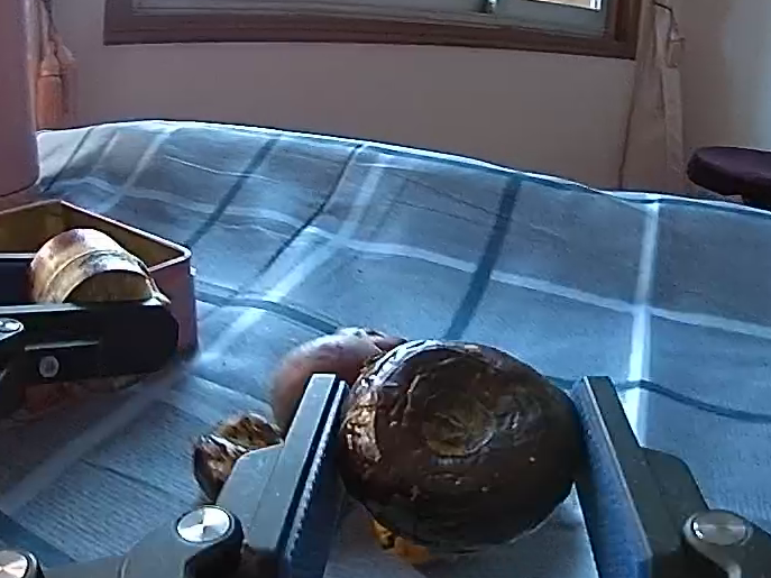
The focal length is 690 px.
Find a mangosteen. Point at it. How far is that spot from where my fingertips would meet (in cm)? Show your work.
Where the fingertips would meet: at (460, 405), depth ~ 12.9 cm
Mangosteen: at (456, 442), depth ~ 9.7 cm
Ahead = object depth - fingertip depth = 9.7 - 12.9 = -3.2 cm
Right of the fingertips ~ -0.1 cm
Down from the fingertips ~ -0.3 cm
Distance = sqrt(ahead**2 + right**2 + down**2) = sqrt((-3.2)**2 + (-0.1)**2 + (-0.3)**2) = 3.2 cm
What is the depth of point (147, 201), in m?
0.510
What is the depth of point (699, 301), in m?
0.424
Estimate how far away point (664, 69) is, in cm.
236.3
